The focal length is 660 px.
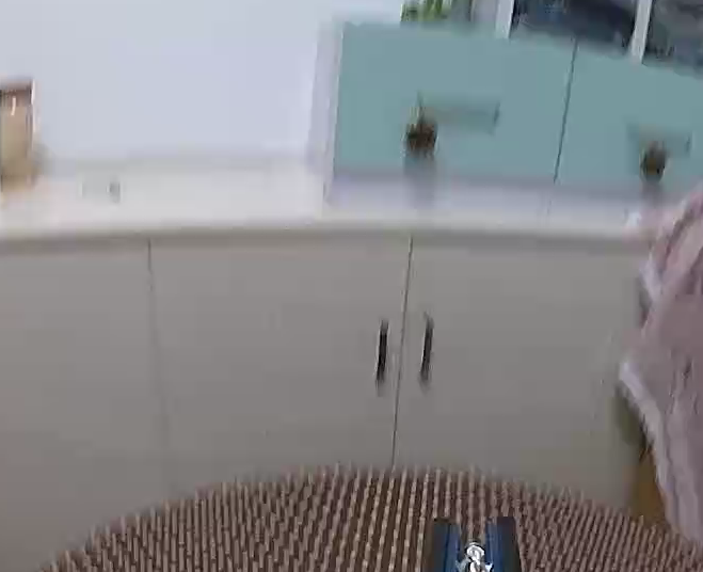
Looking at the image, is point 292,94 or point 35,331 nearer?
point 35,331

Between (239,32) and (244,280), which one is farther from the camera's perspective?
(239,32)

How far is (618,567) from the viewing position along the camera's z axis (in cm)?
38.6

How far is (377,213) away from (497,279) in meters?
0.207

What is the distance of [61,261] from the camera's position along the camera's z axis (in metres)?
0.883

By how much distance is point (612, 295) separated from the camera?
1.025m

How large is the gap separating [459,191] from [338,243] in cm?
23.3

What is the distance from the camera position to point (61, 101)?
123.2 centimetres

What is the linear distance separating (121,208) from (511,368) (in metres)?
0.676

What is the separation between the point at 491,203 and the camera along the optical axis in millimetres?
1055

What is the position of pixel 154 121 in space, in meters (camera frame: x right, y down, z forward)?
(-0.407, -0.338, 1.275)

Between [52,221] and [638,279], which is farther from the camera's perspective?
[638,279]

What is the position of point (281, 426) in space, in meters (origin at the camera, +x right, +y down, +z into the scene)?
(-0.113, 0.216, 1.016)

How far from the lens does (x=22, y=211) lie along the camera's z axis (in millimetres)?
974

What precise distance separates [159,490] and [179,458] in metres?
0.075

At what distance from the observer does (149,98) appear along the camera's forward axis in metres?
1.259

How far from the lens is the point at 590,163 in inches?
41.15

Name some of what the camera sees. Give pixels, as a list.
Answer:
- thin necklace chain (469, 568)
